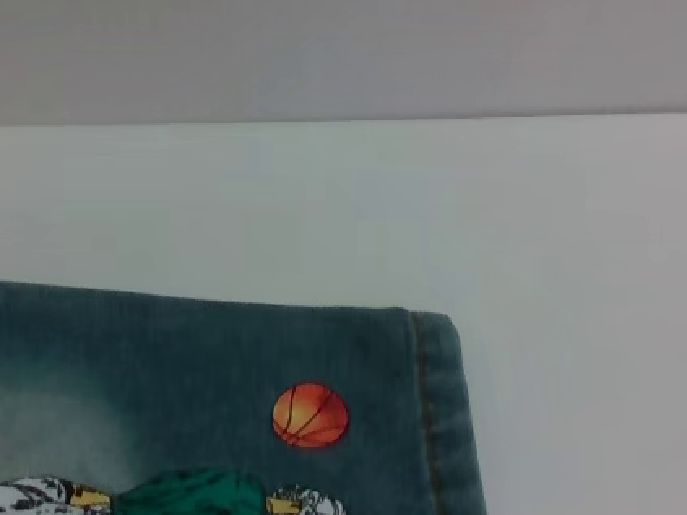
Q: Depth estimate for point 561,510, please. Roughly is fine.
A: 0.33 m
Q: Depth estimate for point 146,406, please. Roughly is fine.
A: 0.35 m
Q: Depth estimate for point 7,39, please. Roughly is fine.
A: 0.43 m
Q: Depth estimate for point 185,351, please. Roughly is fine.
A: 0.37 m
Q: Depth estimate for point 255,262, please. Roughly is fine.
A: 0.41 m
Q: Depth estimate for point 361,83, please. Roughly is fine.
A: 0.46 m
